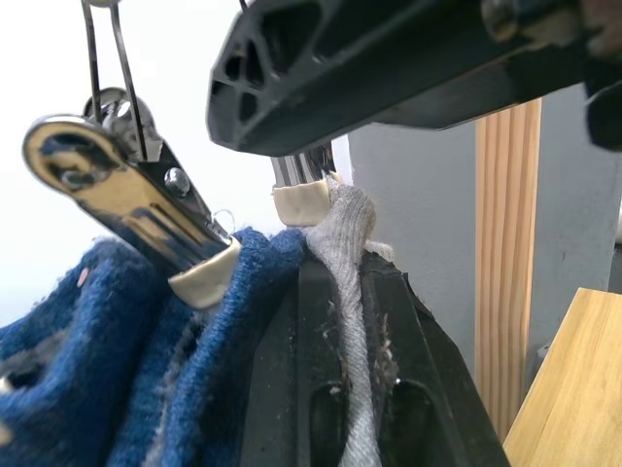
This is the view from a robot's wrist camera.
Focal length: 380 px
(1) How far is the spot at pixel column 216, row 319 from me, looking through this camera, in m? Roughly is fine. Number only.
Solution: 0.07
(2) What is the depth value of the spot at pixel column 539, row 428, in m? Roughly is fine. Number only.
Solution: 0.27
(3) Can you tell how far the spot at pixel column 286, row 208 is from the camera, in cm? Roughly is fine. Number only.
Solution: 10
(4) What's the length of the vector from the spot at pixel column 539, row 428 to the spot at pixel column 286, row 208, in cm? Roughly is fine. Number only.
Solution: 28
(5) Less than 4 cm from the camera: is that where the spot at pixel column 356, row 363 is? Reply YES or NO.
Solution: NO
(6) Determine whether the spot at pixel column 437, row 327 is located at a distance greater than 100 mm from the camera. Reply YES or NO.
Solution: NO
